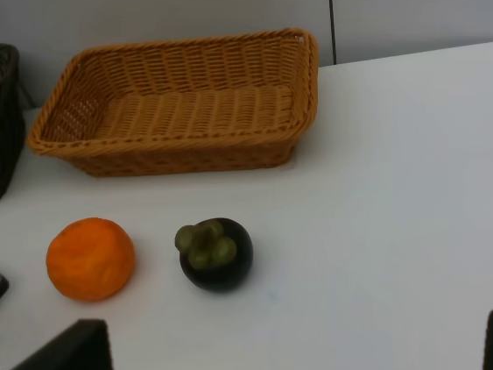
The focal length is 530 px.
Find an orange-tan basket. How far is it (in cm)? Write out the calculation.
Position in the image: (175, 146)
Edges: (34, 121), (317, 94)
Size in the image = √((317 − 34)² + (121 − 94)²) = 284 px
Physical size ≈ 29.3 cm
Distance = focal length × physical size ÷ size in the image = 530 × 29.3 ÷ 284 = 54.7 cm
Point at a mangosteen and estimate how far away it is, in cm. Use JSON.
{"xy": [215, 252], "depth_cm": 42.1}
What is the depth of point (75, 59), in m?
0.642
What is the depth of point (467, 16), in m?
0.673
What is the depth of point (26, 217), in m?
0.557
